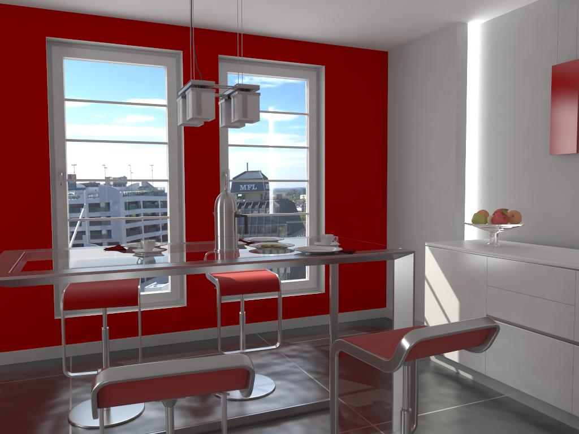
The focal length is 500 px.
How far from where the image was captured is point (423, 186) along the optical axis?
174 inches

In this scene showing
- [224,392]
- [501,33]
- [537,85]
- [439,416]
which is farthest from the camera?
[501,33]

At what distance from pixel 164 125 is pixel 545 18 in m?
2.97

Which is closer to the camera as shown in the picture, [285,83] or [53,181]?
[53,181]

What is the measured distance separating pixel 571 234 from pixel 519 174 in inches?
23.5

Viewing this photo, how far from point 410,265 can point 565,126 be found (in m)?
1.84

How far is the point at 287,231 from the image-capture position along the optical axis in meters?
4.67

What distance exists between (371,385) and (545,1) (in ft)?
9.47

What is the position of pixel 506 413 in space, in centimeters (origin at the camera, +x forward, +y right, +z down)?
(284, 123, 112)

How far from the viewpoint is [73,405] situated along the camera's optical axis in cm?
297

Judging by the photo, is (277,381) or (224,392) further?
(277,381)

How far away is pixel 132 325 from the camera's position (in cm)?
403

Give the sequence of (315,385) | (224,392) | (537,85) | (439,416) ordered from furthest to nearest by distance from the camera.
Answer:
(537,85)
(315,385)
(439,416)
(224,392)

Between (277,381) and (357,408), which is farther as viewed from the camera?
(277,381)

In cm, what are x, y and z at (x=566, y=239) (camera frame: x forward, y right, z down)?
(338, 187, 15)

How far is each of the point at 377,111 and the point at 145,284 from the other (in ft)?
8.79

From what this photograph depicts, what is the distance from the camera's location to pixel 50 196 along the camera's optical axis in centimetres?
375

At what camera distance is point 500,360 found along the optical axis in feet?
10.0

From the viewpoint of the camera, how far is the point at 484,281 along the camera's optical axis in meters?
3.16

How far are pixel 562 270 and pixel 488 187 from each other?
1.45m

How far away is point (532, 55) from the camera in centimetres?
359

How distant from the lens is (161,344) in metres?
4.11

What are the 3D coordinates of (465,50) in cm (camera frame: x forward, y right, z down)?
(403, 142, -134)
